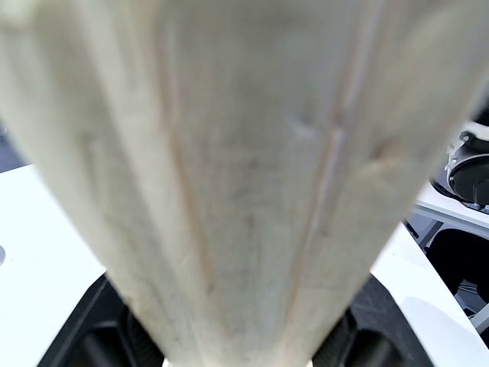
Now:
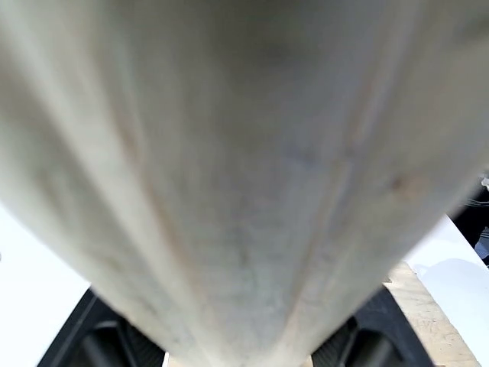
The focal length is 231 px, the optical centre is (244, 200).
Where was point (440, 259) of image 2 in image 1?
[422, 304]
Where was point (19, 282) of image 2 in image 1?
[29, 292]
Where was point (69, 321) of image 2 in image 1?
on the gripper
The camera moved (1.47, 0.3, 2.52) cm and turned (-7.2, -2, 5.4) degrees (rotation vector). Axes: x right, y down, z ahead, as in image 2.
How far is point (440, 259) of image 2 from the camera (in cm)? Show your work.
Match in image 1: (422, 304)
Lens distortion: small
Corrected for the turn = (422, 304) rotated by (7.2, 2, -5.4) degrees = (435, 256)
Shift in x = 435 − 440 = -5 px, too small to triangulate
Depth by eye ≈ 30.7 cm
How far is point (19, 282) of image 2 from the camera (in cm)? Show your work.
Match in image 1: (29, 292)
Lens distortion: small
Corrected for the turn = (29, 292) rotated by (7.2, 2, -5.4) degrees = (60, 275)
Shift in x = 60 − 19 = 41 px
Pixels from centre = 60 − 244 = -184 px
Depth = (focal length × move right − pixels from centre × move ahead) / shift = (231 × 1.47 − (-184) × 2.52) / 41 = (339.57 − (-463.68)) / 41 = 803.25 / 41 = 19.6 cm
